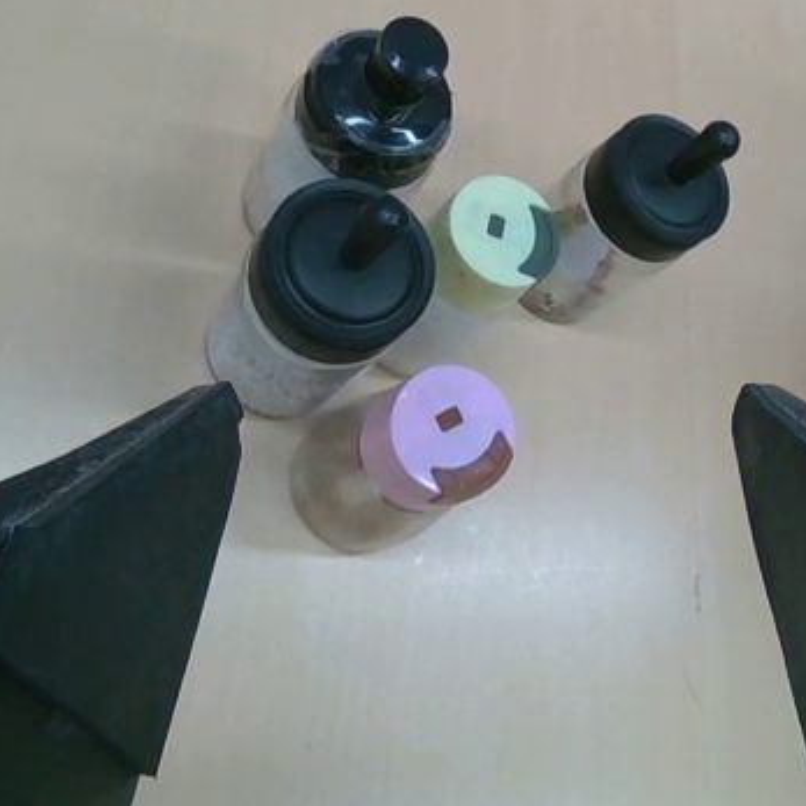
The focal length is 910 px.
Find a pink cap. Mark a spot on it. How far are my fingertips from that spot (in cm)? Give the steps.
Where the fingertips would meet: at (486, 400), depth ≈ 14.9 cm
Pink cap: at (435, 433), depth ≈ 30.6 cm
Forward = object depth - fingertip depth = 30.6 - 14.9 = 15.7 cm
Right of the fingertips ≈ -2.3 cm
Down from the fingertips ≈ 2.8 cm
Total distance = sqrt(forward^2 + right^2 + down^2) = sqrt(15.7^2 + (-2.3)^2 + 2.8^2) = 16.1 cm
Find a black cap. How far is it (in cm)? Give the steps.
Location: (651, 182)
Edges: (583, 182), (727, 194)
Apparent span = sqrt((727 - 583)^2 + (194 - 182)^2) = 144 px
Physical span ≈ 6.4 cm
Depth = focal length * physical span / apparent span = 910 * 6.4 / 144 = 40.4 cm
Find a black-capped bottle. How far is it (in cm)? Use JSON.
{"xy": [368, 112], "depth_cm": 32.5}
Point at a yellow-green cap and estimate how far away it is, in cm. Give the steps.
Location: (493, 231)
Edges: (486, 178), (502, 305)
Apparent span = sqrt((502 - 486)^2 + (305 - 178)^2) = 128 px
Physical span ≈ 4.9 cm
Depth = focal length * physical span / apparent span = 910 * 4.9 / 128 = 34.8 cm
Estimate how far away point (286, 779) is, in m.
0.346
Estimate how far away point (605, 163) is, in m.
0.381
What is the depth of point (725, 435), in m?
0.496
